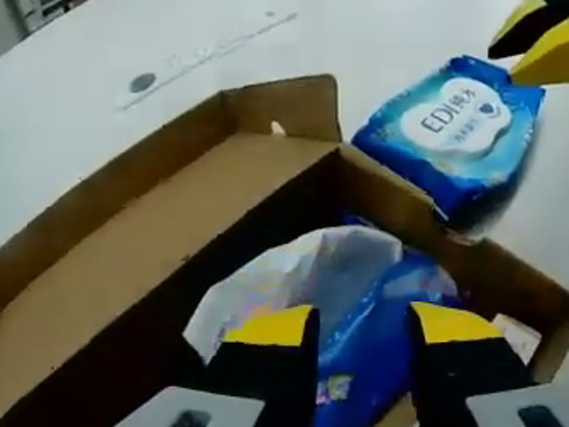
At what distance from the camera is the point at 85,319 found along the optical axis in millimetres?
164

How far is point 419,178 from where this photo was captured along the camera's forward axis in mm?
230

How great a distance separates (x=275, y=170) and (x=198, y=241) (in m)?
0.060

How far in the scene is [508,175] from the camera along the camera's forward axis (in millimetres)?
225

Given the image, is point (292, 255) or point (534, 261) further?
point (534, 261)

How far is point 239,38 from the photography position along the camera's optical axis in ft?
1.459

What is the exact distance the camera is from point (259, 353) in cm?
8.5

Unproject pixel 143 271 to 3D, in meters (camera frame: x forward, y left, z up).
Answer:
(0.175, 0.074, -0.032)

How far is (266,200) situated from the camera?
177 millimetres

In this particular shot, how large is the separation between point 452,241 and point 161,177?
0.767ft

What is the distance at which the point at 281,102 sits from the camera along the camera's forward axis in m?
0.231

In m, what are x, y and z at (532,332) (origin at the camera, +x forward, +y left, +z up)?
(0.134, -0.111, -0.063)

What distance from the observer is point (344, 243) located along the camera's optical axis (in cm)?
16.3

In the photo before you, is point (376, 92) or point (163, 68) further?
point (163, 68)

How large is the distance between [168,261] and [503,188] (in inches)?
9.89

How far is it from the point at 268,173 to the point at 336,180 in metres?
0.038

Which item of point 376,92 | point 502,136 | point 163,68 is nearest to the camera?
point 502,136

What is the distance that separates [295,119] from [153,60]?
1.086 feet

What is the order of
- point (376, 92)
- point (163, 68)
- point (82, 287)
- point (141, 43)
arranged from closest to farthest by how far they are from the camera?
point (82, 287), point (376, 92), point (163, 68), point (141, 43)

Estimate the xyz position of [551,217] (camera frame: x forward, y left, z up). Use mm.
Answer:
(228, -208, -12)

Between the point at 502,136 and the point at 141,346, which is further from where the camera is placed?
the point at 502,136

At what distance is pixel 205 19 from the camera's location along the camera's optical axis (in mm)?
498

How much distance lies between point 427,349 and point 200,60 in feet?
1.426
